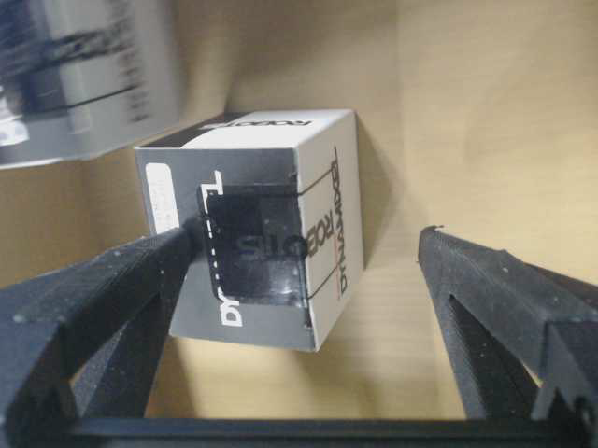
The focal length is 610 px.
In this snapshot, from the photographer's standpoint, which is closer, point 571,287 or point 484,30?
point 571,287

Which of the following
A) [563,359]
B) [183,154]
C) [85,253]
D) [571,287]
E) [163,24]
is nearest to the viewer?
[563,359]

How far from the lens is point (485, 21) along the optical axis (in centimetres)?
16.8

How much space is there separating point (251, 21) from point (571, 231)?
0.117 m

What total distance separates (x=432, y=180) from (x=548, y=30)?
53mm

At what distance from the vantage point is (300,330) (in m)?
0.170

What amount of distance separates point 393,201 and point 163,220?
0.243ft

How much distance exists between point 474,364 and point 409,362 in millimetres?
92

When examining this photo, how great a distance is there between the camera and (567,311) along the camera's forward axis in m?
0.094

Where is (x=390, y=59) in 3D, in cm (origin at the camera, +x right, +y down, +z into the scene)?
(2.8, -5.2, 18.1)

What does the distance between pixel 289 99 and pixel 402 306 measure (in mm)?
81

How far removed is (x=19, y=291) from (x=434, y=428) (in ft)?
0.236

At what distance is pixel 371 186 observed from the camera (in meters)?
0.198

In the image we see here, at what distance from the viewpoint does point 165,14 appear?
19.9cm

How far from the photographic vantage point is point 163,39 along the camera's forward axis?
0.203 m

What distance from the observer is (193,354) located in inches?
9.93

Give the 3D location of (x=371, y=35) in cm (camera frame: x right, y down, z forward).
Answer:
(2.3, -5.9, 18.0)

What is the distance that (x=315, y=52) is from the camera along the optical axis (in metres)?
0.188

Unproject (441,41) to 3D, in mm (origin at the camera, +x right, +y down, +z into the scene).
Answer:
(42, -55, 174)

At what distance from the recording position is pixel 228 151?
0.162m

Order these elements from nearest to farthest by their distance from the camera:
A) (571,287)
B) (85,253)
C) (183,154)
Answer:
(571,287) < (183,154) < (85,253)

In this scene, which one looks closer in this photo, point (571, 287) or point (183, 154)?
point (571, 287)

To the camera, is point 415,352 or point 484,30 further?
point 415,352
